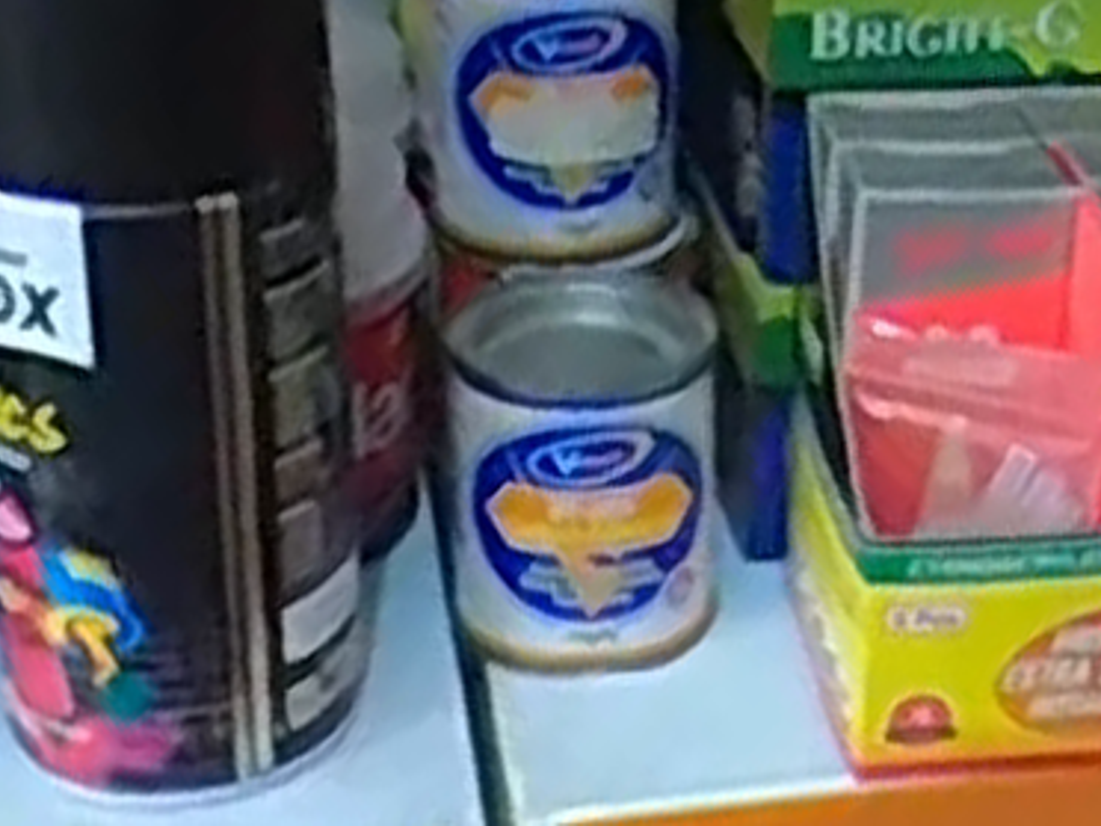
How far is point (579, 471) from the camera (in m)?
0.421
